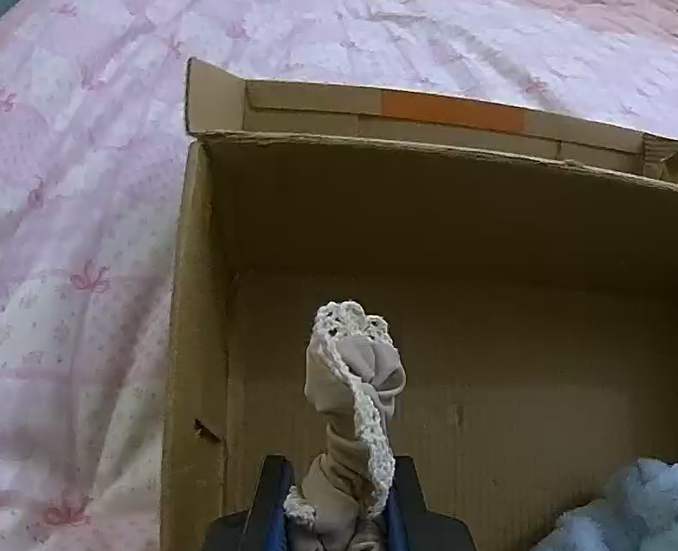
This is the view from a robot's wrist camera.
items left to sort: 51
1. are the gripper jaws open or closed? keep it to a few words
partly closed, around something
2. Estimate the distance that separates the pink quilt at (10, 275) and the surface at (675, 306). Give it in centimeters.
38.8
3. What's the distance to the fluffy light blue cloth at (639, 541) from the camera position (centimeters)?
18.0
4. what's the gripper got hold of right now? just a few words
a beige fabric item with lacy trim
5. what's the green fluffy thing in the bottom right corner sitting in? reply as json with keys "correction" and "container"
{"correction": "the fluffy thing is light blue, not green", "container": "cardboard box"}
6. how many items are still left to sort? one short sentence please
there are 51 items left to sort.
7. please estimate depth for the pink quilt at (10, 275)
Give it in centimeters.
27.5
